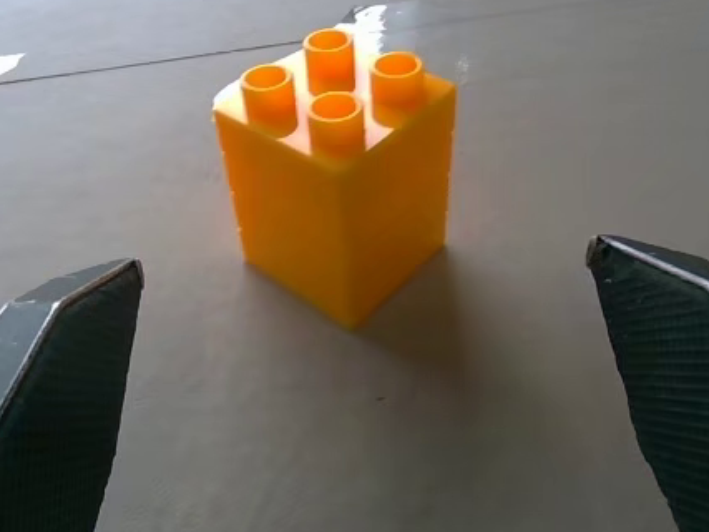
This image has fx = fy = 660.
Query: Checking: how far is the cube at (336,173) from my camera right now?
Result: Roughly 111 millimeters
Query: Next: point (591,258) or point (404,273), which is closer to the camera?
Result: Point (591,258)
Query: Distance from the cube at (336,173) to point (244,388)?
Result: Roughly 44 millimeters
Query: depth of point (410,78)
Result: Roughly 116 millimeters
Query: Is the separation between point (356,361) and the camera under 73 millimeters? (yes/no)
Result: No
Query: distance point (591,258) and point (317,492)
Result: Roughly 57 millimeters
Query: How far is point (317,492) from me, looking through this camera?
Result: Roughly 108 millimeters
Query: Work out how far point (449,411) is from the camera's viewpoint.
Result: Roughly 115 millimeters
